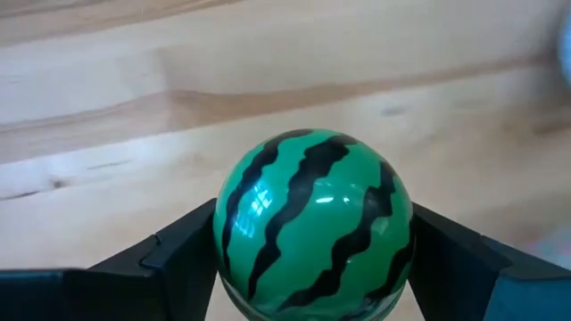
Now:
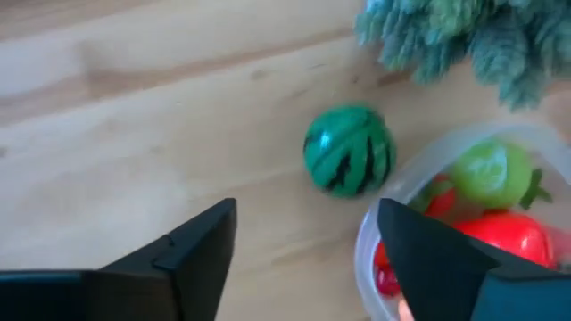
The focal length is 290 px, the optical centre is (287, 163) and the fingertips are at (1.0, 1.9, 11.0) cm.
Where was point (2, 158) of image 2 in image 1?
[62, 188]
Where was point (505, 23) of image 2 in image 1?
out of view
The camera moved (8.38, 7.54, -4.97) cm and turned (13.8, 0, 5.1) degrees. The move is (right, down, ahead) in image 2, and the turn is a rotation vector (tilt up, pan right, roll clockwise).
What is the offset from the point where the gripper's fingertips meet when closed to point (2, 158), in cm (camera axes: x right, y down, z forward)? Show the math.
Match in image 1: (62, 188)
Lens distortion: small
Corrected for the turn = (62, 188) rotated by (-13.8, 0, -5.1) degrees = (55, 283)
Shift in y = 283 - 158 = 125 px
Pixels from centre = 283 - 163 = 120 px
Depth = (focal length · move down - pixels from centre · move ahead) / shift = (290 · 7.54 - 120 · (-4.97)) / 125 = (2186.6 - (-596.4)) / 125 = 2783 / 125 = 22.3 cm
Right of the camera ≈ -22.2 cm
Down from the camera ≈ -0.4 cm
Offset = (right, down, depth) - fingertips = (-22.2, -0.4, 22.3) - (1.0, 1.9, 11.0) = (-23.2, -2.3, 11.3) cm
Is that point where the fingertips would close? no
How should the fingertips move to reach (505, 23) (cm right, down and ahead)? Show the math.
Match in image 1: out of view, so can't triangulate
Depth by eye ≈ 13.1 cm
Right of the camera ≈ 10.0 cm
Down from the camera ≈ -6.4 cm
Offset = (right, down, depth) - fingertips = (10.0, -6.4, 13.1) - (1.0, 1.9, 11.0) = (9.0, -8.3, 2.1) cm
Is that point where the fingertips would close? no
